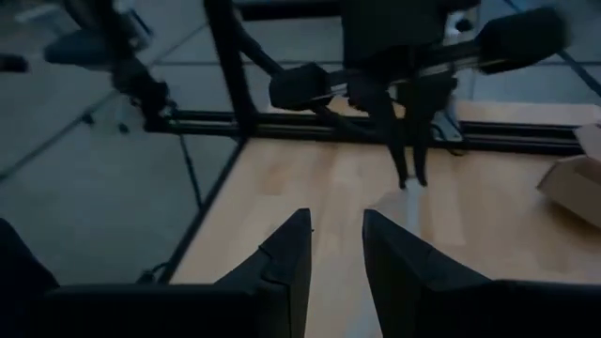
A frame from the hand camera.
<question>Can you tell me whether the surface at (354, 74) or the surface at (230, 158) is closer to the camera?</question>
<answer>the surface at (354, 74)</answer>
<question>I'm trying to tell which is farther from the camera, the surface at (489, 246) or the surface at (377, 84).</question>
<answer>the surface at (489, 246)</answer>
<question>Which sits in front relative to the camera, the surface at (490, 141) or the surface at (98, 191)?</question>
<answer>the surface at (490, 141)</answer>
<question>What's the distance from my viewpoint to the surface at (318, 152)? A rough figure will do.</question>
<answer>about 63cm</answer>
